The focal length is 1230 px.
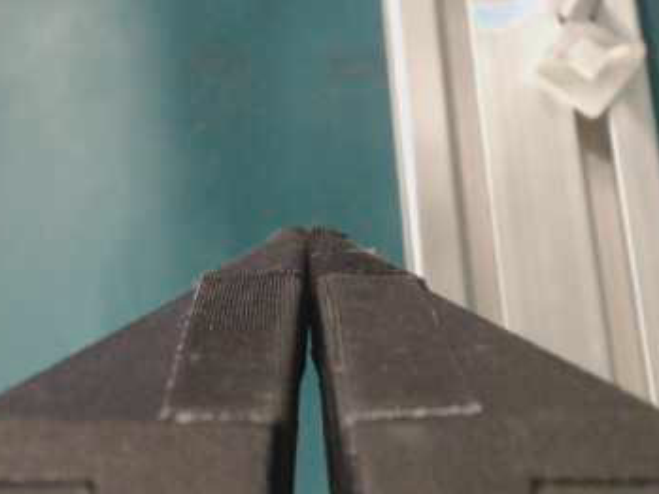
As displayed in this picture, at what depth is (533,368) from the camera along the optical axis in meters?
0.105

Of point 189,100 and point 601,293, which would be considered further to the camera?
point 189,100

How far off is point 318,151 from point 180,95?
0.039m

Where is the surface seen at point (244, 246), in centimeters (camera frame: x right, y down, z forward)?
(-2.1, 0.0, 30.5)

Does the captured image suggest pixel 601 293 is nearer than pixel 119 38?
Yes

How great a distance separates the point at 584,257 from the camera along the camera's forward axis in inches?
11.24

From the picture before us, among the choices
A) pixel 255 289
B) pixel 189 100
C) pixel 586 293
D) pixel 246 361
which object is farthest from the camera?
pixel 189 100

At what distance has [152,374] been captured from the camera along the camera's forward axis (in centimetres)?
10.3

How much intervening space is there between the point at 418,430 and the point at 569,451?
11 mm

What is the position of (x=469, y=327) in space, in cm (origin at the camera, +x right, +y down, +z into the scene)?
(1.3, 0.8, 11.6)

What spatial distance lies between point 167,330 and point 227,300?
0.011 m

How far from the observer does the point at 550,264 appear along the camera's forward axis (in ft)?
0.936

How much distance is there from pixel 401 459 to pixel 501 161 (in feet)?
0.682

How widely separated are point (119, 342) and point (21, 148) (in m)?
0.215

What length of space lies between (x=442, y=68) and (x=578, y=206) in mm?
47

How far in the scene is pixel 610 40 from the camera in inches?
11.22

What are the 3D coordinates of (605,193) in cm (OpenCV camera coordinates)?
(6.6, -1.3, 29.3)

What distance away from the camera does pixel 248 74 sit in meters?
0.320

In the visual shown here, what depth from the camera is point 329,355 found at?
117mm

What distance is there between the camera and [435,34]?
0.303m

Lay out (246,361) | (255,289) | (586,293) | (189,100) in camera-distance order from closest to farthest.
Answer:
1. (246,361)
2. (255,289)
3. (586,293)
4. (189,100)

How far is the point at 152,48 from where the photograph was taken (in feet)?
1.058

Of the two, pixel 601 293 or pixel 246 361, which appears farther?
pixel 601 293
